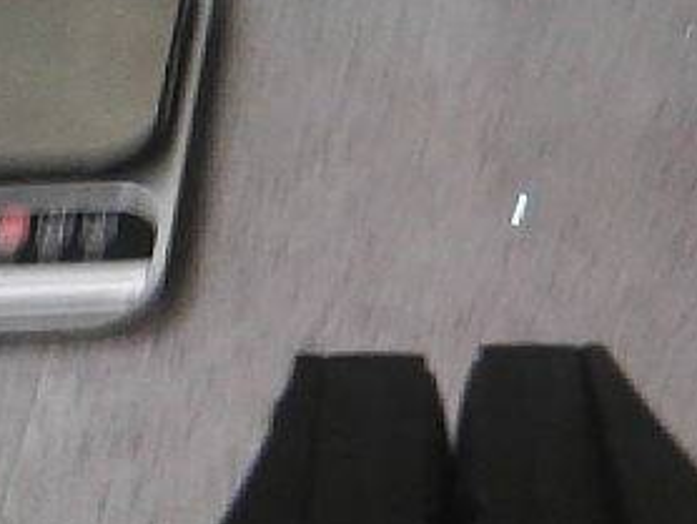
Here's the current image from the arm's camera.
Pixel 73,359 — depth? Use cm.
41.2 cm.
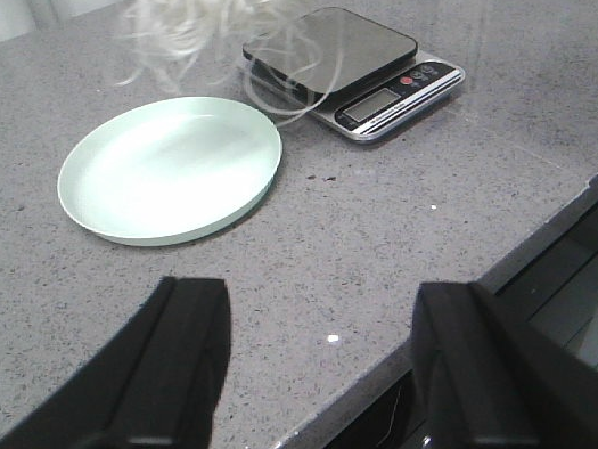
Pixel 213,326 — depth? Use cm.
9.9 cm.
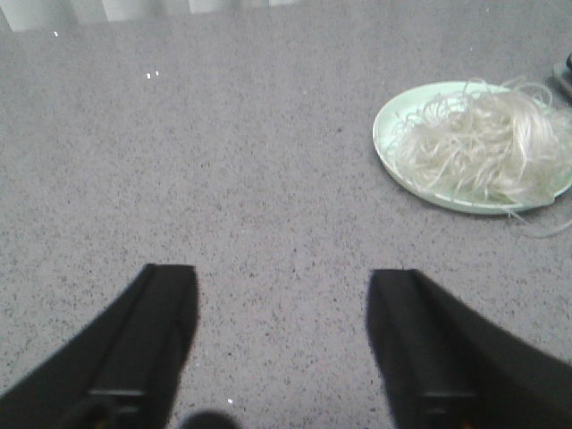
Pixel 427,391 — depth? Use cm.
7.5 cm.
